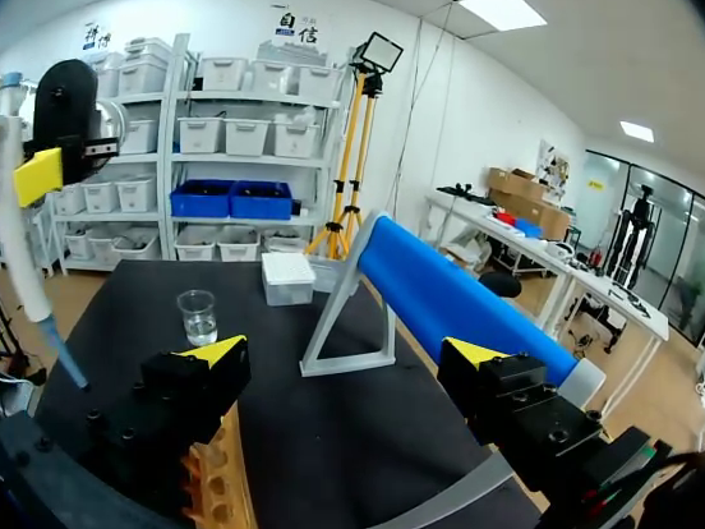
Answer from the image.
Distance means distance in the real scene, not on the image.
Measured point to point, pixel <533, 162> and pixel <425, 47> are 2.3 metres apart.
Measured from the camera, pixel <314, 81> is 1.5 metres away.
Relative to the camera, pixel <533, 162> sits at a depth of 3.1 metres.
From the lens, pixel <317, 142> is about 2.0 metres away.
